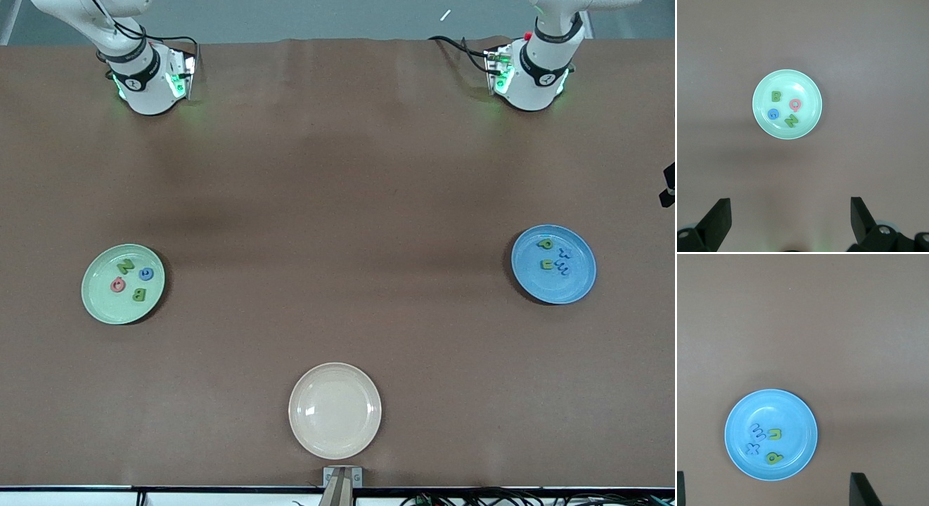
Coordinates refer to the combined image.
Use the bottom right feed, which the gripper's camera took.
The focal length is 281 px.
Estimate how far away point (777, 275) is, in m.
0.621
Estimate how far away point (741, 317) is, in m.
0.620
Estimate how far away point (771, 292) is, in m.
0.621
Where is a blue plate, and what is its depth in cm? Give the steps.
Location: (797, 416)
Endpoints: (724, 435), (818, 435)
Apparent span = 818 − 724 = 94 px
Physical span ≈ 20.2 cm
Distance from the camera = focal length × physical span / apparent span = 281 × 20.2 / 94 = 60.4 cm
